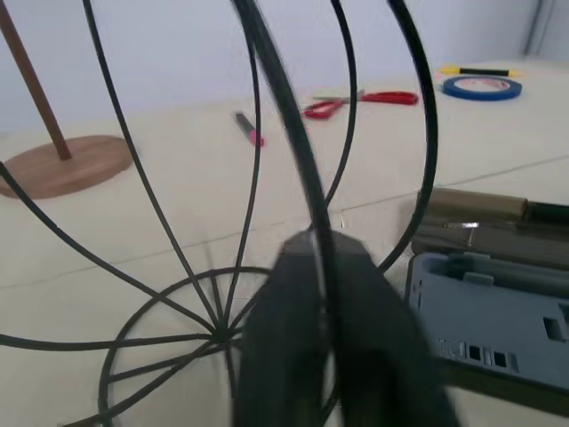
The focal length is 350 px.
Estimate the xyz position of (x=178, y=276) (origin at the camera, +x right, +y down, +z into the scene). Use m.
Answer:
(-0.071, 0.041, 0.235)

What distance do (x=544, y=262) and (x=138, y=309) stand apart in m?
0.257

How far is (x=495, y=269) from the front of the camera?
192mm

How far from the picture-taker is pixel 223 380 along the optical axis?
16.9 centimetres

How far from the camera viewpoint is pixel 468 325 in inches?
6.75

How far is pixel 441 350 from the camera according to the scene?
16.1 centimetres

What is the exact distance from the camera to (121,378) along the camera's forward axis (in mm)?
173

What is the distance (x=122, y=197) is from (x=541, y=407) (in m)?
0.340

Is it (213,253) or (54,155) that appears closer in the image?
(213,253)

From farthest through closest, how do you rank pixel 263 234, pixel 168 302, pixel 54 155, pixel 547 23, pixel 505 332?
pixel 547 23, pixel 54 155, pixel 263 234, pixel 168 302, pixel 505 332

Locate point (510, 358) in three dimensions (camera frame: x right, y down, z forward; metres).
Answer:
(0.103, 0.064, 0.155)

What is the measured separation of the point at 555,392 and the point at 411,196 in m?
0.180

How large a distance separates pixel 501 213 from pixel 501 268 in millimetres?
87

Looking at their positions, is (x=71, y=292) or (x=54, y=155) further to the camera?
(x=54, y=155)

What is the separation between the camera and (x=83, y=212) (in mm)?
315

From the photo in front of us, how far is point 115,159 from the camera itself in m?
0.386

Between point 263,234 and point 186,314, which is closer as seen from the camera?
point 186,314

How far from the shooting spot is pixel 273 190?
12.64 inches

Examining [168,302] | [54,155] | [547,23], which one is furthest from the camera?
[547,23]

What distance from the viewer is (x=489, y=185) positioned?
0.306 meters

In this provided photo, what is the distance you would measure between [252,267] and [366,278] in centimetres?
17.2

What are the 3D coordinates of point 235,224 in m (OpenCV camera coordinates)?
(-0.038, 0.007, 0.280)

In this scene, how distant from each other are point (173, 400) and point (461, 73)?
70.0 cm
